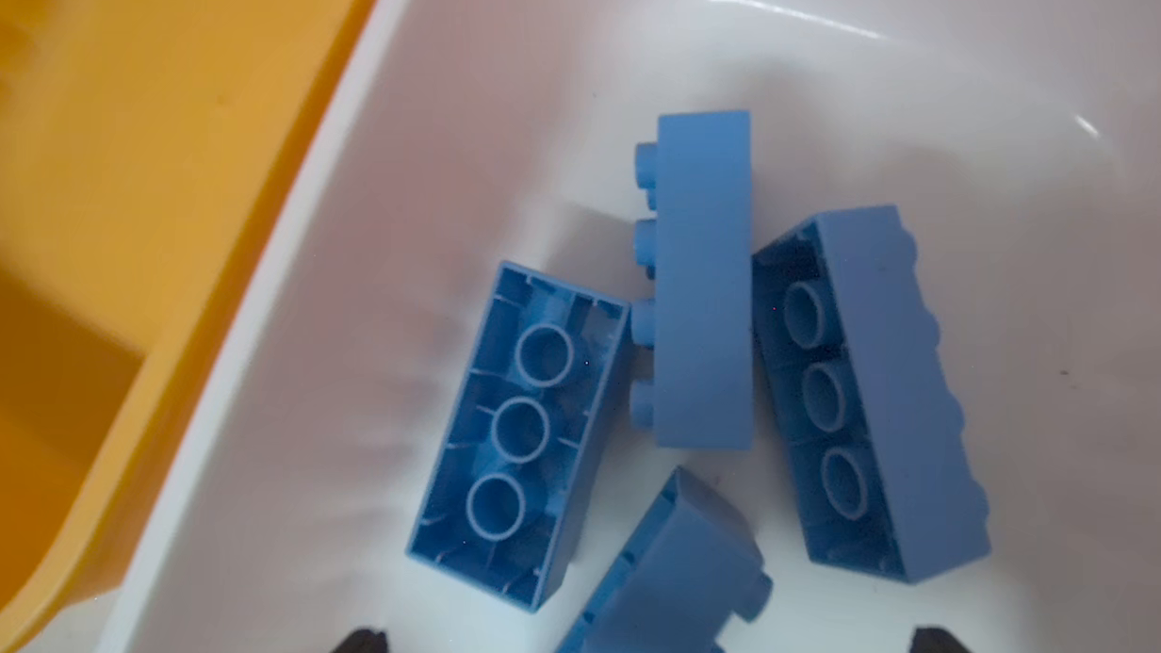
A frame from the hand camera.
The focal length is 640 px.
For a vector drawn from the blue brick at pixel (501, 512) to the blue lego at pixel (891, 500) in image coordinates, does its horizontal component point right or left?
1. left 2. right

2.

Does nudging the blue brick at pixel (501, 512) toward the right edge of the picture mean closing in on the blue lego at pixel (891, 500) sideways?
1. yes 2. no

1.

